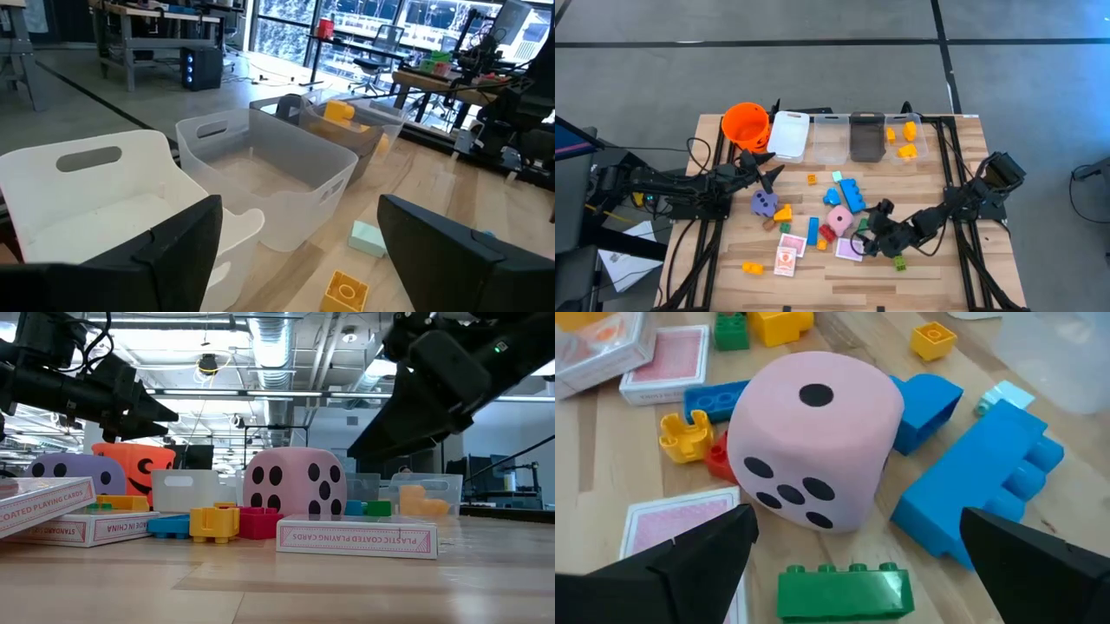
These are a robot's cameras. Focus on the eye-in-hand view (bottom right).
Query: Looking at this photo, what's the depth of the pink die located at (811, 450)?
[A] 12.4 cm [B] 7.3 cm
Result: [A]
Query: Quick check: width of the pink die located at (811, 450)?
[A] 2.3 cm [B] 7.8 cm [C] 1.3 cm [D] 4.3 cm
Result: [B]
